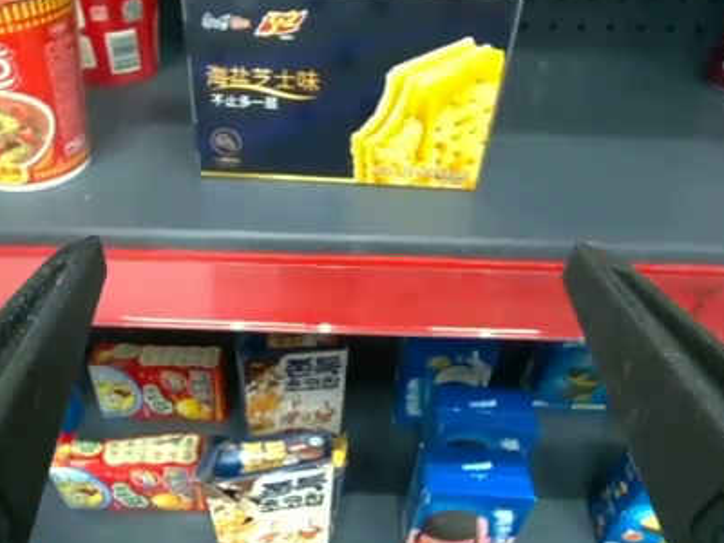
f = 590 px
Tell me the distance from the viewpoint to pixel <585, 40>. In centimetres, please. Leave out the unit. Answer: 54.7
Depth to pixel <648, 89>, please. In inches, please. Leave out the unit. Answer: 19.4
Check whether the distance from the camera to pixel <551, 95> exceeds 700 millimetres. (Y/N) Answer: N
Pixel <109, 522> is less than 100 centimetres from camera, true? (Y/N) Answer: Y
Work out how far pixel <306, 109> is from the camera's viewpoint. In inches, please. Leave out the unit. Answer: 12.4
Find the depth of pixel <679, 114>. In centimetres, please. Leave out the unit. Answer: 46.1
